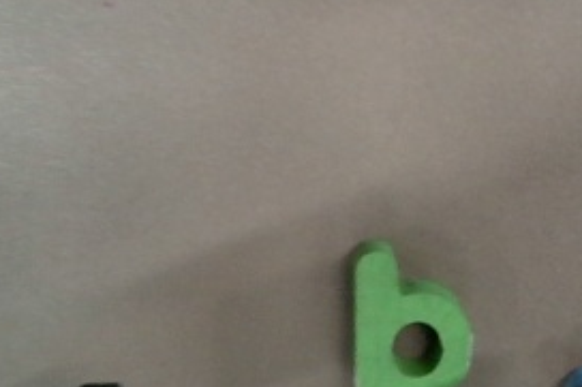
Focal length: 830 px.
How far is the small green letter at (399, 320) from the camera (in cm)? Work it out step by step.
Real size ≈ 2.3 cm
Endpoints: (356, 320), (467, 320)
Apparent size = 467 - 356 = 111 px
Distance from the camera = focal length · real size / apparent size = 830 · 2.3 / 111 = 17.2 cm
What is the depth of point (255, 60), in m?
0.163
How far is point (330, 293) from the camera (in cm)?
17.3
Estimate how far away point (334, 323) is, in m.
0.174
